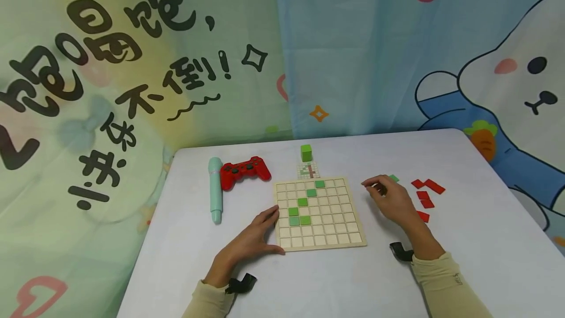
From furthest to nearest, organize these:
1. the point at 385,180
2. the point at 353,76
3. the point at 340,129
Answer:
the point at 340,129 > the point at 353,76 > the point at 385,180

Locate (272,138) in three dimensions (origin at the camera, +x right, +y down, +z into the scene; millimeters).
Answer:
(-8, -89, 822)

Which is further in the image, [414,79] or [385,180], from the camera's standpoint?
[414,79]

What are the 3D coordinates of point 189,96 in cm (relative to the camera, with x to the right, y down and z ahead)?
(-26.1, -21.3, 66.6)

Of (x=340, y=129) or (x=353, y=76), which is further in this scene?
(x=340, y=129)

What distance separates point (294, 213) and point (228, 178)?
224 mm

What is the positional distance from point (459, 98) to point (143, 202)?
963mm

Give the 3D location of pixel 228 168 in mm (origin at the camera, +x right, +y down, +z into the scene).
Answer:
(-143, 30, 671)

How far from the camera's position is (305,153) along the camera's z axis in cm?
67.6

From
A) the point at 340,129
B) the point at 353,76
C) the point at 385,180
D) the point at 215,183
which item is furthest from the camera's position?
the point at 340,129

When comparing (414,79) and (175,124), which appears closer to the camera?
(414,79)

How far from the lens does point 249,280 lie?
494 mm

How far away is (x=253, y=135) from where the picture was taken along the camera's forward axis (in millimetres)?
820

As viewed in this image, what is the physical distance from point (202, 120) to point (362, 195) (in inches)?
22.45

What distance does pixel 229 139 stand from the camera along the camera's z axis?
2.761ft

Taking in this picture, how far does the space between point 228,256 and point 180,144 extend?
0.48 m

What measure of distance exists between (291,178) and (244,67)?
1.216 feet

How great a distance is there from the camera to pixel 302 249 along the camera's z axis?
0.54 metres

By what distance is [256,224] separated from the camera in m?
0.53

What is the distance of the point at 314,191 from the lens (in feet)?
2.07

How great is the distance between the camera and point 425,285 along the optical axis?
42.8 centimetres

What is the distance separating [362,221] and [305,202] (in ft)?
0.52

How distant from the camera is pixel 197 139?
2.649ft
